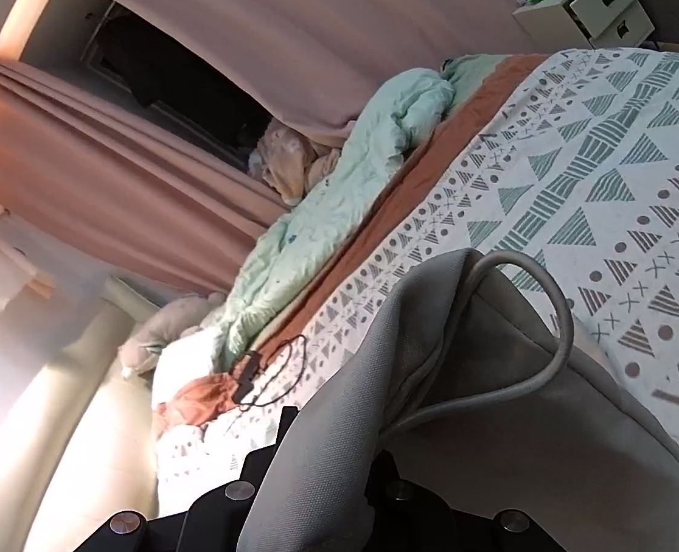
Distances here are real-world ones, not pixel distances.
I want to know how far the point at column 49, row 267 is from the point at column 33, row 276. A rough figure will do.
The distance of the point at column 49, row 267 from the point at column 33, row 276 is about 0.3 meters.
Please tell me the depth of the point at column 11, row 314 as seen from the camera. A rough figure will do.
The point at column 11, row 314 appears at a camera distance of 1.3 meters.
If I'm looking through this camera, how far away is the point at column 33, row 276? A rough figure will do.
The image puts the point at column 33, row 276 at a depth of 1.3 meters.
